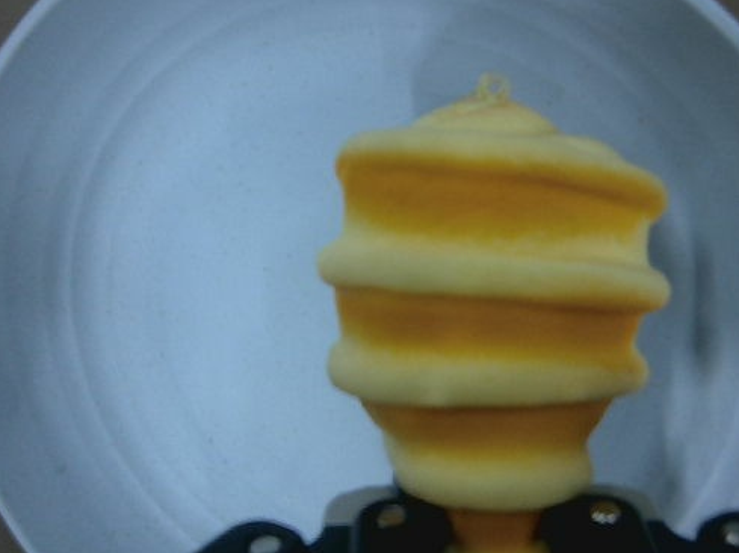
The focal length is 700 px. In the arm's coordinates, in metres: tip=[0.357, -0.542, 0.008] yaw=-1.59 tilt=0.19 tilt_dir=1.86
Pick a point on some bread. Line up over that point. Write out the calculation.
Bread: pixel (496, 295)
Where the gripper would land: (483, 424)
Offset right in the picture ≈ 0.009 m
Offset up in the picture ≈ 0.052 m
Picture right, in the arm's axes = (cos(yaw), sin(yaw)) = (cos(-1.59), sin(-1.59)) = (-0.019, -1.000)
Picture up, in the arm's axes = (-sin(yaw), cos(yaw)) = (1.000, -0.019)
Move = offset right · picture right + offset up · picture up = 0.009 · (-0.019, -1.000) + 0.052 · (1.000, -0.019) = (0.052, -0.010) m
Target = tip + move = (0.357, -0.542) + (0.052, -0.010) = (0.409, -0.552) m
Distance to move = √(0.052² + (-0.010)²) = 0.053 m
Lined up to begin with (within 0.02 m)? 0.053 ≥ 0.02, so no
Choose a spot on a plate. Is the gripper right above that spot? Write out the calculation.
Plate: pixel (163, 265)
Where the gripper would land: (483, 424)
Offset right in the picture ≈ -0.083 m
Offset up in the picture ≈ 0.039 m
Picture right, in the arm's axes = (cos(yaw), sin(yaw)) = (cos(-1.59), sin(-1.59)) = (-0.019, -1.000)
Picture up, in the arm's axes = (-sin(yaw), cos(yaw)) = (1.000, -0.019)
Move = offset right · picture right + offset up · picture up = -0.083 · (-0.019, -1.000) + 0.039 · (1.000, -0.019) = (0.041, 0.082) m
Target = tip + move = (0.357, -0.542) + (0.041, 0.082) = (0.398, -0.460) m
Distance to move = √(0.041² + 0.082²) = 0.092 m
Lined up (within 0.02 m)? 0.092 ≥ 0.02, so no
